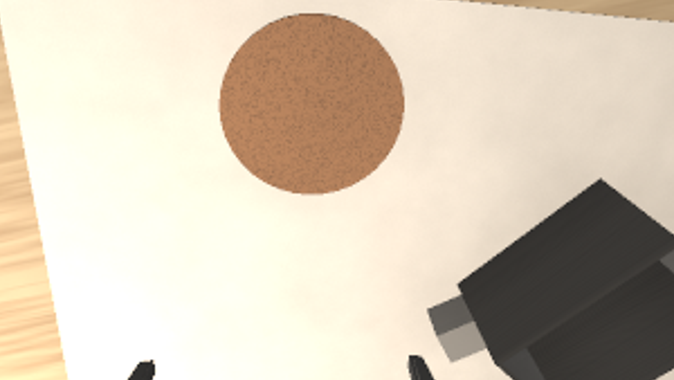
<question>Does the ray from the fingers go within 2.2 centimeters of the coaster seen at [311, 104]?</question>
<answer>No.</answer>
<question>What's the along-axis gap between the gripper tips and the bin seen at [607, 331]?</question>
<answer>9.2 centimeters.</answer>
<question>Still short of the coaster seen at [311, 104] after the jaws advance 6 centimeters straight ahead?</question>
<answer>Yes.</answer>
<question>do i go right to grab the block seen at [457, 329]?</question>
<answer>Yes.</answer>
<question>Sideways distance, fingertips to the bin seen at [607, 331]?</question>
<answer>17.4 centimeters right.</answer>
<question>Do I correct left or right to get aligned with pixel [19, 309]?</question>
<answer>Left.</answer>
